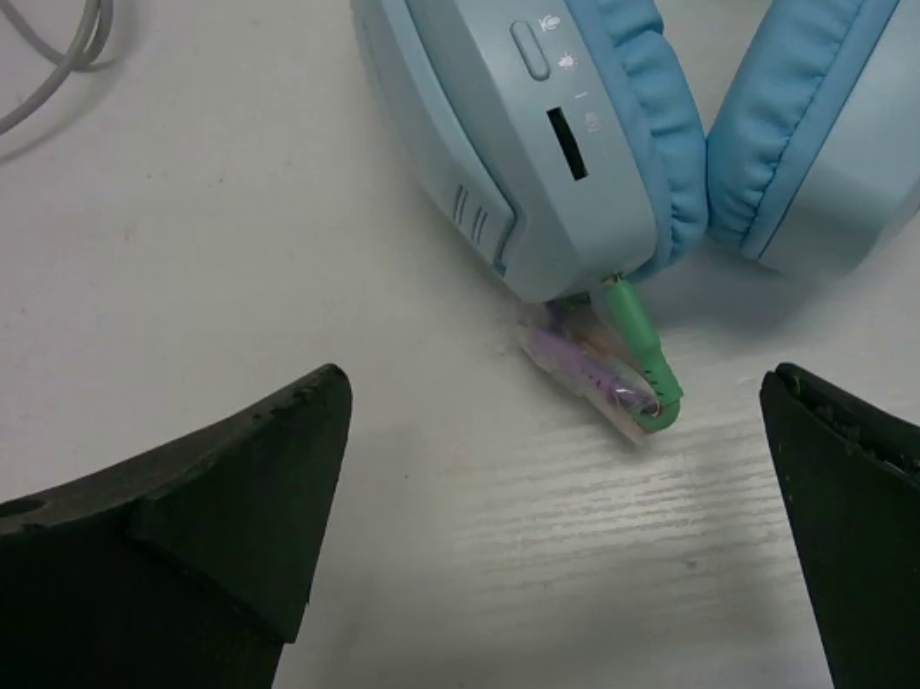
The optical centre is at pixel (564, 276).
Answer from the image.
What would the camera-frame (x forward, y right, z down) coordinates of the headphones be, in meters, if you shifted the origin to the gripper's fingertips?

(-0.011, -0.007, -0.068)

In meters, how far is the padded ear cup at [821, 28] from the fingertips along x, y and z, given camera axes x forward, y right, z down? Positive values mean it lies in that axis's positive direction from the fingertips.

(-0.014, 0.054, -0.073)

